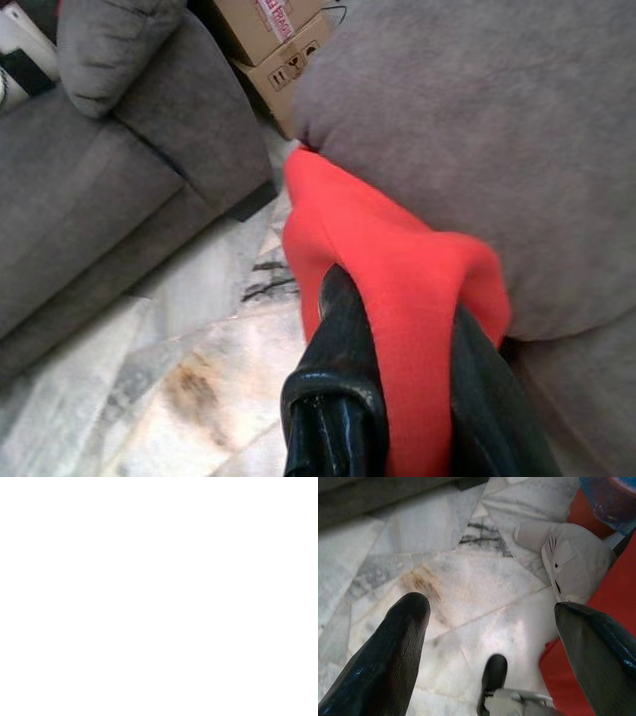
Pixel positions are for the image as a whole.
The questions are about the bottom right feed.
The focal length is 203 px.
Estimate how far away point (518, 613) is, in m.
0.684
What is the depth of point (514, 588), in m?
0.704
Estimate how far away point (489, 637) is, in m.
0.663
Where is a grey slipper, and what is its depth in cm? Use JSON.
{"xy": [571, 564], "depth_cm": 53.4}
